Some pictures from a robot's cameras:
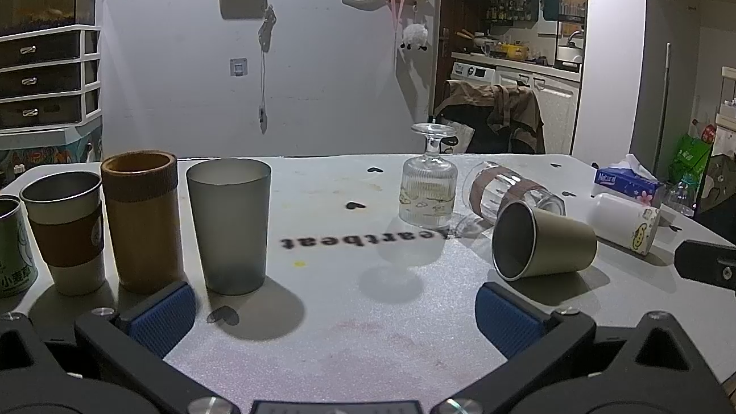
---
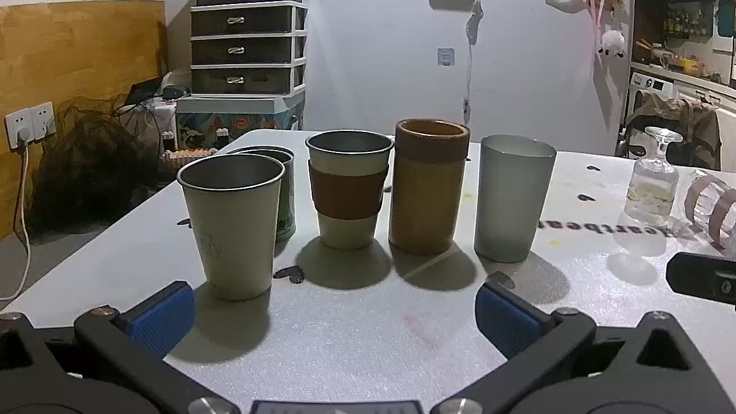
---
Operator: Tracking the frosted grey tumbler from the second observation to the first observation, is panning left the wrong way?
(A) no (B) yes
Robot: (A)
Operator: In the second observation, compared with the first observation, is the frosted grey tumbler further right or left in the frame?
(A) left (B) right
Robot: (B)
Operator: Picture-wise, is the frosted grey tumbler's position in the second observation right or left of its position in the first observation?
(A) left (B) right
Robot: (B)
